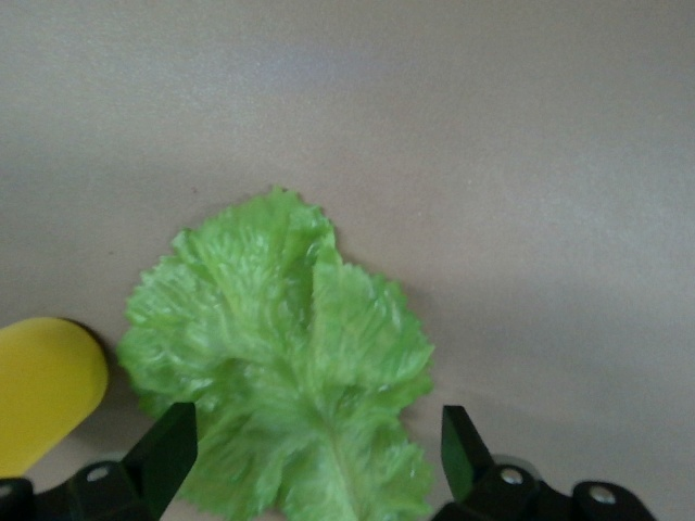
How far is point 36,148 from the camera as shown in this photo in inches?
6.48

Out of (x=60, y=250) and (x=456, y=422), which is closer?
(x=456, y=422)

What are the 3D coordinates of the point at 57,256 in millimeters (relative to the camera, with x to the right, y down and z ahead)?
(-120, -2, 171)

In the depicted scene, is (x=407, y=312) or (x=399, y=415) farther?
(x=399, y=415)

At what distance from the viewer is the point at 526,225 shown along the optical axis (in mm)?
168

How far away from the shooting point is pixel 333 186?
0.544 ft

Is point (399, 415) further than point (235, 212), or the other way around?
point (399, 415)

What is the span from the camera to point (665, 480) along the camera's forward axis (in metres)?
0.184

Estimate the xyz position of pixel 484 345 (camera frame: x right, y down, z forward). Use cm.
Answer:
(5.6, 3.5, 17.5)

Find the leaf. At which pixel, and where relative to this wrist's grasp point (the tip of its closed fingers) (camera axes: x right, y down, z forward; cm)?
[285, 370], offset (-1.5, -1.7, 0.0)

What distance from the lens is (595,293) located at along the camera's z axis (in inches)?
6.75

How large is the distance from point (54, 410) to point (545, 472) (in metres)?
0.197

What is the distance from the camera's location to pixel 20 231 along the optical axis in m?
0.170

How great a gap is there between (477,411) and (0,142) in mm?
223

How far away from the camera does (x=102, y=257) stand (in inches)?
6.73

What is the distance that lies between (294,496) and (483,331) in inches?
3.90

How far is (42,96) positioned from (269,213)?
0.101 metres

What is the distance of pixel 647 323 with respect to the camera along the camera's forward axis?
0.173m
